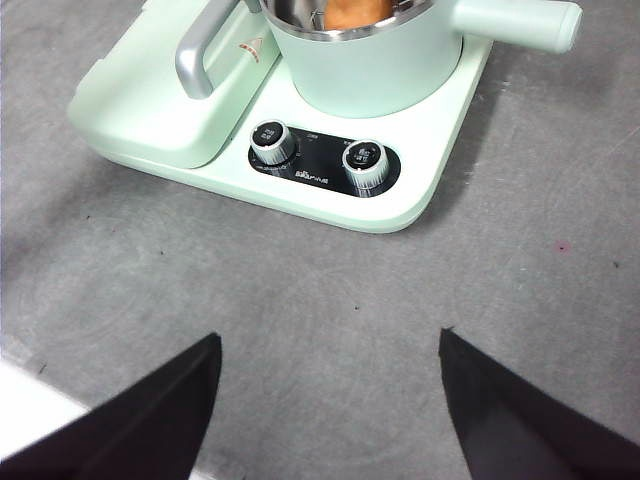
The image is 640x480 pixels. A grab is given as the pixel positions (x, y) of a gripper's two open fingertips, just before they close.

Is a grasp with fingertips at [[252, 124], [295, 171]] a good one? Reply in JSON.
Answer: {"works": true}

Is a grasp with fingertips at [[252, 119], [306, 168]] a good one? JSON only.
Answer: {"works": true}

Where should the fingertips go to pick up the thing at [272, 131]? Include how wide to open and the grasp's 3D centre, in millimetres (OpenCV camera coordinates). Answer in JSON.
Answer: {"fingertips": [[255, 120], [294, 173]], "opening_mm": 73, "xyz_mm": [-45, -78, 378]}

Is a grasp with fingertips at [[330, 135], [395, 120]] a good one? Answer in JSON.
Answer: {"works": false, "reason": "misses"}

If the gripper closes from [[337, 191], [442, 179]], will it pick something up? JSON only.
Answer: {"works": false, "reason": "slips"}

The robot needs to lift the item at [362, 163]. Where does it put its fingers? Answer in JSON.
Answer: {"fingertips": [[332, 177], [402, 159]]}

